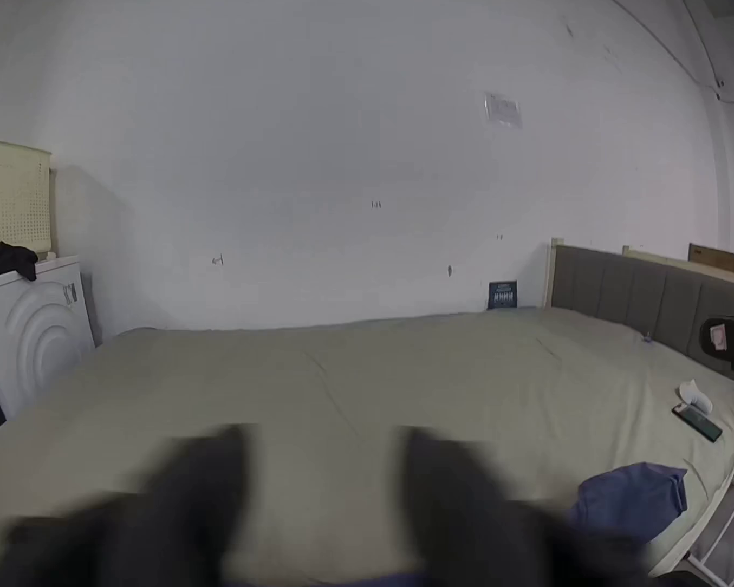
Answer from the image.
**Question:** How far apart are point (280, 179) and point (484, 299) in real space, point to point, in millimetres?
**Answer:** About 1065 millimetres

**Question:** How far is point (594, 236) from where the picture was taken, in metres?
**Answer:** About 1.552 metres

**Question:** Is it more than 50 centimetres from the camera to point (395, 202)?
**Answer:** Yes

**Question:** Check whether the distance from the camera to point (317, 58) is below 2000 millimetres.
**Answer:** Yes

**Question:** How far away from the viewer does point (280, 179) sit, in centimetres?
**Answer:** About 110.7 centimetres

